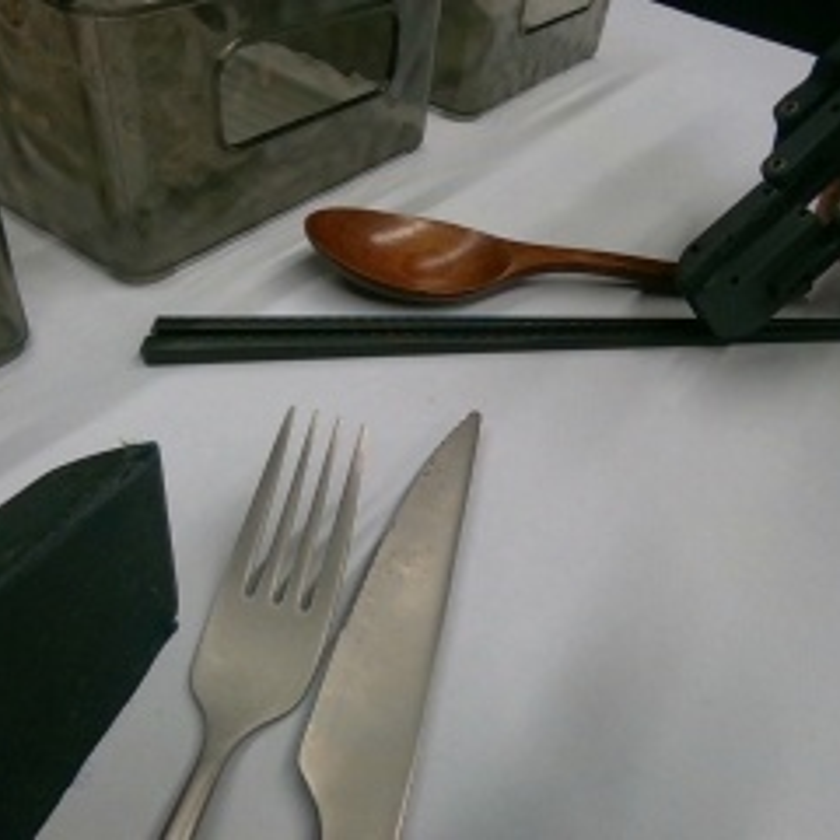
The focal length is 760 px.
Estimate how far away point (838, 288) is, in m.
0.292
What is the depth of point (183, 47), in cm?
19.2
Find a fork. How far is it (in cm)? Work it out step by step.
Pixel: (257, 652)
Edge pixels: (212, 616), (320, 655)
Size in pixels = √((320 - 212)² + (655 - 616)²) = 115 px
Physical size ≈ 2.4 cm
Distance = focal length × physical size / size in pixels = 760 × 2.4 / 115 = 15.9 cm
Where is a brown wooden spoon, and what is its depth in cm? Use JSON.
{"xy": [425, 260], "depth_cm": 23.5}
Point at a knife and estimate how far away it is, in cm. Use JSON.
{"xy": [355, 757], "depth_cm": 13.7}
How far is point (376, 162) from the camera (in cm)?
29.2
